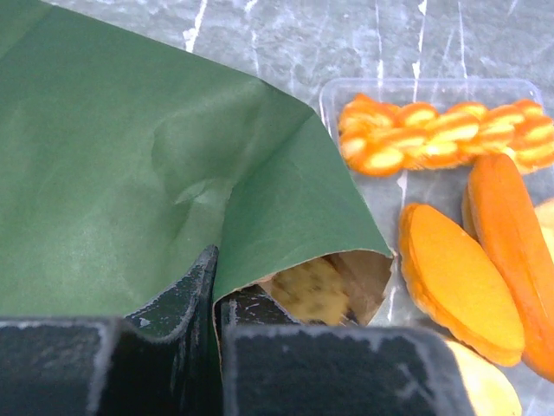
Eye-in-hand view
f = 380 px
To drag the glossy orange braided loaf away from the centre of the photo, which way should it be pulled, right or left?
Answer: right
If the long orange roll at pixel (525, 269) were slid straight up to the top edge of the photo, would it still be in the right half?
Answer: yes
